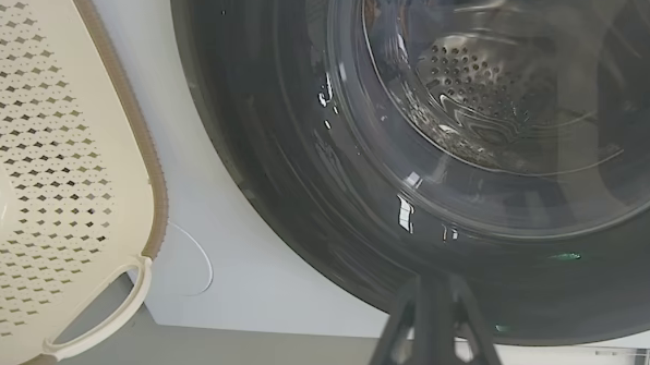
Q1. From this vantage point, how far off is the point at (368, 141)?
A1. 0.425 m

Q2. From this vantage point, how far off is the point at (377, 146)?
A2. 0.428 m

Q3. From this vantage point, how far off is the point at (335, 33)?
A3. 0.385 m

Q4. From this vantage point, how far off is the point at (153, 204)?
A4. 0.499 m

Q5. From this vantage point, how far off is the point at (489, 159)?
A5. 0.418 m

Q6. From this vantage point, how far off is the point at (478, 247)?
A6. 0.424 m

